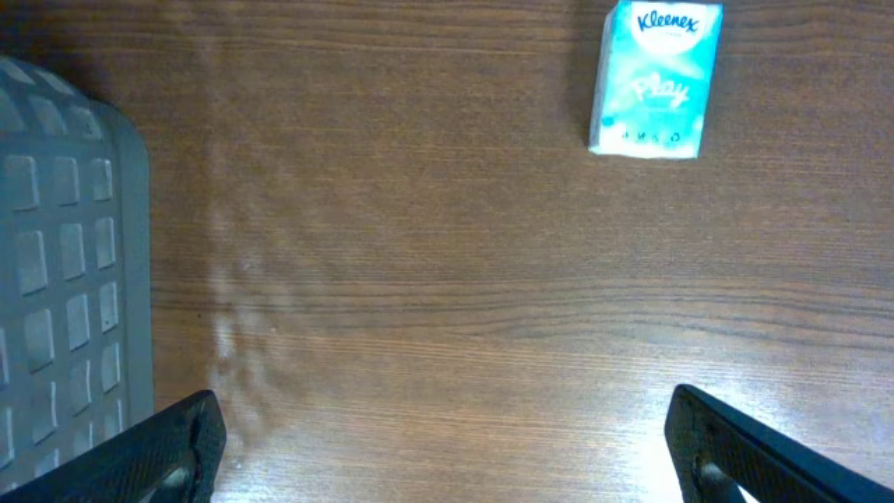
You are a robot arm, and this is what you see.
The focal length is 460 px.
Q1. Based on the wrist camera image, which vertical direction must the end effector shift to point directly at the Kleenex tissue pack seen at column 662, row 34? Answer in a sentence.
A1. Shift up, then it points at the Kleenex tissue pack seen at column 662, row 34.

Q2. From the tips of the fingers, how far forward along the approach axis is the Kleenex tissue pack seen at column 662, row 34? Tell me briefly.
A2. Roughly 7.1 inches ahead of the tips.

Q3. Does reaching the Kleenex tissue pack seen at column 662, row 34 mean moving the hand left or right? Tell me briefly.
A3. Right, as far as I can tell.

